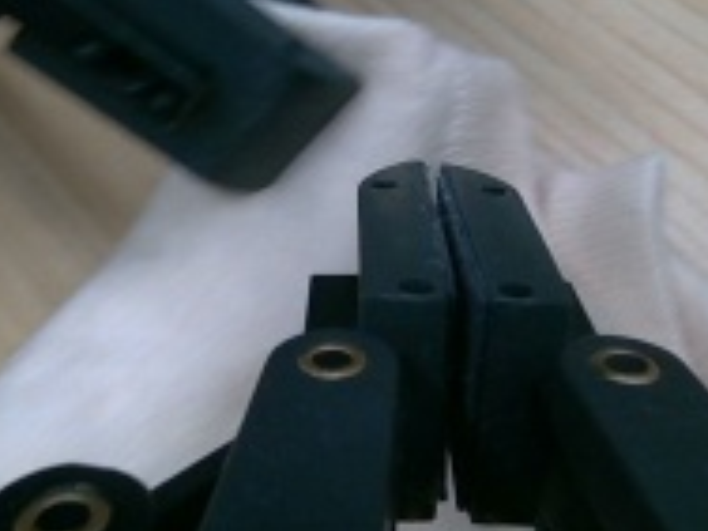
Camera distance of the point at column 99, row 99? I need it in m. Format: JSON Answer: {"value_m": 0.101}
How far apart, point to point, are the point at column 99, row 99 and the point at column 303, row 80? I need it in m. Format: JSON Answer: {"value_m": 0.025}
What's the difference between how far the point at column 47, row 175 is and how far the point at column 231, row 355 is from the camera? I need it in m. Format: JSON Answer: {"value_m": 0.043}
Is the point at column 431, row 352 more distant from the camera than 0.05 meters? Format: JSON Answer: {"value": true}
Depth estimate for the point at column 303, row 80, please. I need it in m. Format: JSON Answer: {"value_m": 0.102}
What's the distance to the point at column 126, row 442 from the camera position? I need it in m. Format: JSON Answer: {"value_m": 0.102}
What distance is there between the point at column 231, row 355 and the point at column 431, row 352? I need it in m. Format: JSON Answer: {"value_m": 0.040}
